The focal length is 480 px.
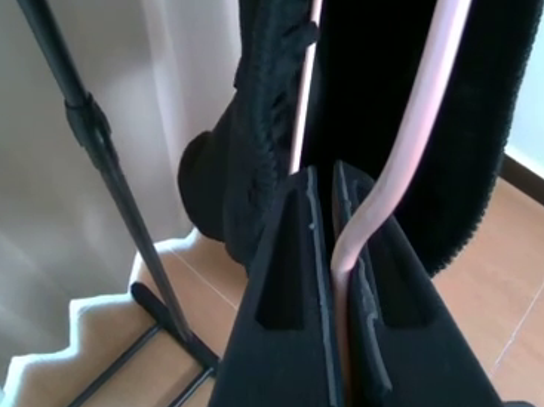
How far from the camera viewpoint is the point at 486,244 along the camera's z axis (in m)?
1.429

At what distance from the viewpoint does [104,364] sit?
1161mm

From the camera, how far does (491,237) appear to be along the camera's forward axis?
1.444 meters

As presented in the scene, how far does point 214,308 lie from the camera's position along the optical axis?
1.267m

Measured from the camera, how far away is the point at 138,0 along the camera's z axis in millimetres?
690

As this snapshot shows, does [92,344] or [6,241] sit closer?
[6,241]

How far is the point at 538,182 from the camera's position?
1.488m

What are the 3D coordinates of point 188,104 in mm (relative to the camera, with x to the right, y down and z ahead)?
(-162, -193, 942)

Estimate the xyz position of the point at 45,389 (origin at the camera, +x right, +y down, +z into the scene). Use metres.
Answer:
(-0.524, 0.432, 1.118)

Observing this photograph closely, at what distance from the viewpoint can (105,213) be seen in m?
0.978

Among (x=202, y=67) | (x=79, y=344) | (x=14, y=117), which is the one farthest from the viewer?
(x=79, y=344)

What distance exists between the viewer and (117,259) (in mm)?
1136

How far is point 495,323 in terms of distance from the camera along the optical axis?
1291 millimetres

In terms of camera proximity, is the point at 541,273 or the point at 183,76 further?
the point at 541,273

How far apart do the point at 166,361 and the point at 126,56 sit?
0.754m

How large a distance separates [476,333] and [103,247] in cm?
97.6

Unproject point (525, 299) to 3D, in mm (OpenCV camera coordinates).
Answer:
(718, 274, 1330)

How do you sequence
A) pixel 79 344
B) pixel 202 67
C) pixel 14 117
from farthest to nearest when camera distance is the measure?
pixel 79 344, pixel 202 67, pixel 14 117

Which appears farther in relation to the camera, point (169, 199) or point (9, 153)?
point (169, 199)

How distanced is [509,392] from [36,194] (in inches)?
45.89

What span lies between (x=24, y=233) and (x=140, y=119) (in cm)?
28.4

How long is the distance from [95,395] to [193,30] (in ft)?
2.803

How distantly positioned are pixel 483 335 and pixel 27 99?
1.192 m
